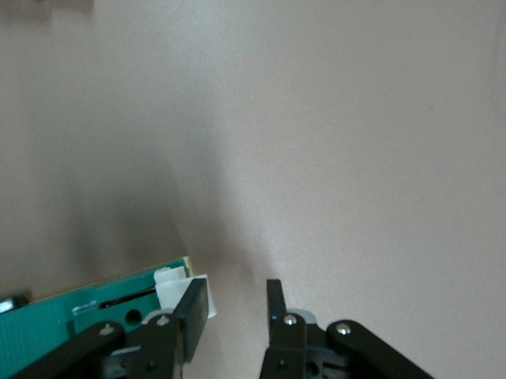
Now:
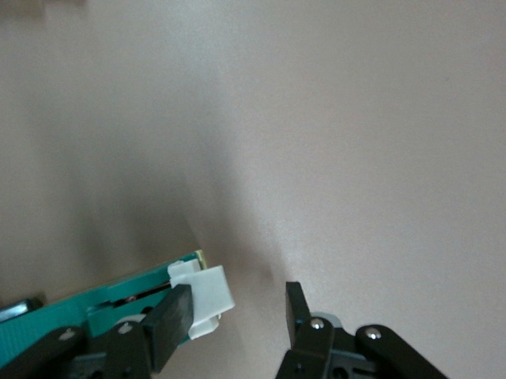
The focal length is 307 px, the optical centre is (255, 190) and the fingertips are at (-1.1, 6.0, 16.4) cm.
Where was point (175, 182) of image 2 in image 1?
[168, 189]
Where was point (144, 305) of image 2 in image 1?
[129, 308]
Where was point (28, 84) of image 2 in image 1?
[30, 86]
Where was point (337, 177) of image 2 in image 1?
[324, 194]
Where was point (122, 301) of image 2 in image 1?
[108, 303]
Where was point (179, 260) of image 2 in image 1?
[166, 266]
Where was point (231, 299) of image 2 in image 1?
[214, 307]
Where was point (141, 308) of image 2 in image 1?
[126, 310]
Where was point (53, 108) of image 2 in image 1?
[53, 110]
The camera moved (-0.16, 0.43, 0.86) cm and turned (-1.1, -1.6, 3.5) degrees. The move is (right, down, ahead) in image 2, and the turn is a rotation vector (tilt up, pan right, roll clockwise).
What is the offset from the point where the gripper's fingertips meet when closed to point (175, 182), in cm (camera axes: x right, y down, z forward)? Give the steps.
In image 1: (168, 189)
Lens distortion: small
With the camera's turn undone = (168, 189) rotated by (1.1, 1.6, -3.5) degrees = (177, 188)
Parallax in y = 188 - 182 = 6 px, too small to triangulate
Depth ≈ 21.0 cm
Right of the camera = (x - centre x) × depth / focal length = (175 - 255) × 21.0 / 307 = -5.5 cm
Down from the camera = (y - centre y) × depth / focal length = (182 - 190) × 21.0 / 307 = -0.5 cm
From the fingertips = (right, down, depth) - fingertips = (-5.5, -0.5, 21.0) - (-1.1, 6.0, 16.4) = (-4.4, -6.5, 4.6) cm
Is that point where the fingertips would close? no
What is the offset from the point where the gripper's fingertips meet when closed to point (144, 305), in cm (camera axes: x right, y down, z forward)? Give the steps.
In image 1: (129, 308)
Lens distortion: small
With the camera's turn undone = (129, 308) rotated by (1.1, 1.6, -3.5) degrees = (147, 307)
Parallax in x = 147 - 144 = 3 px, too small to triangulate
Depth ≈ 15.6 cm
Right of the camera = (x - centre x) × depth / focal length = (144 - 255) × 15.6 / 307 = -5.6 cm
Down from the camera = (y - centre y) × depth / focal length = (305 - 190) × 15.6 / 307 = 5.8 cm
From the fingertips = (right, down, depth) - fingertips = (-5.6, 5.8, 15.6) - (-1.1, 6.0, 16.4) = (-4.5, -0.2, -0.8) cm
Is that point where the fingertips would close? maybe
